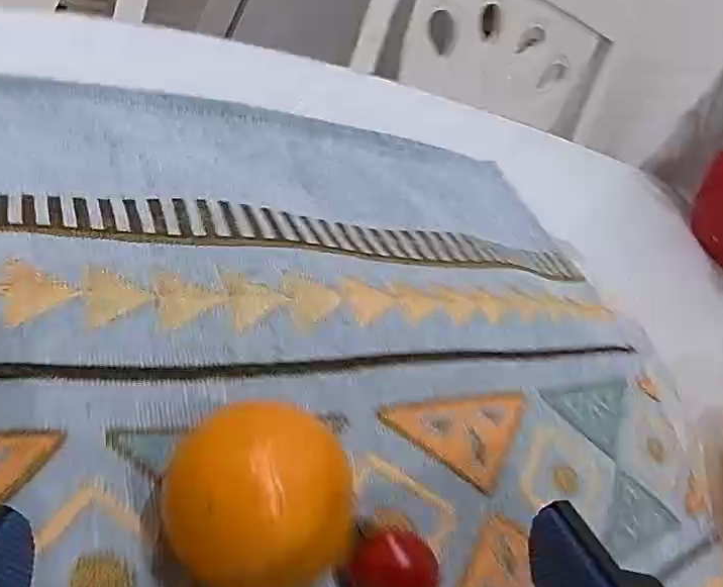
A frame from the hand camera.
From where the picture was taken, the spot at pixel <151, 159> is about 270 mm away.
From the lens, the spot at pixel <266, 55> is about 411 mm away.
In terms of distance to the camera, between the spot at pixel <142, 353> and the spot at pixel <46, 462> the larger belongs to the spot at pixel <142, 353>.
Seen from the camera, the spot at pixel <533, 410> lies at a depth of 278 mm.
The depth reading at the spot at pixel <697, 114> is 700 mm.
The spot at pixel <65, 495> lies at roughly 152 mm from the camera.
